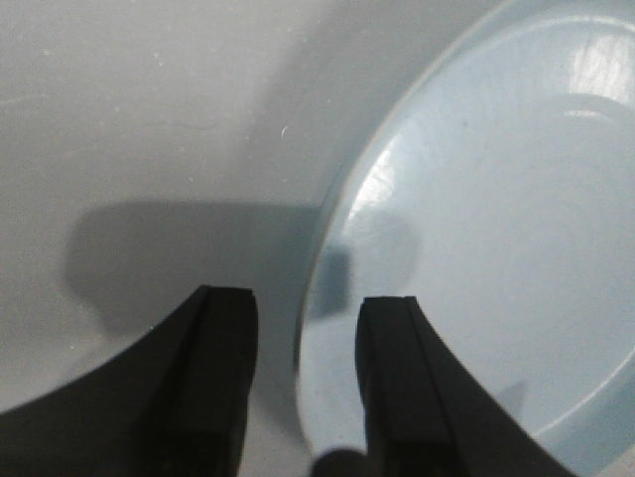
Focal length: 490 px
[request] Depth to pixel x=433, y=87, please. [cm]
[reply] Roughly 12.3 cm.
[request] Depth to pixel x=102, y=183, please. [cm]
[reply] Roughly 10.5 cm.
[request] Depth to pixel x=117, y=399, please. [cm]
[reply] Roughly 7.1 cm.
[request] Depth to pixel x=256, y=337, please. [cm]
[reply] Roughly 11.2 cm.
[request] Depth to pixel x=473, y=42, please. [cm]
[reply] Roughly 12.3 cm.
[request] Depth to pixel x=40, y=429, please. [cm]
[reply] Roughly 6.3 cm.
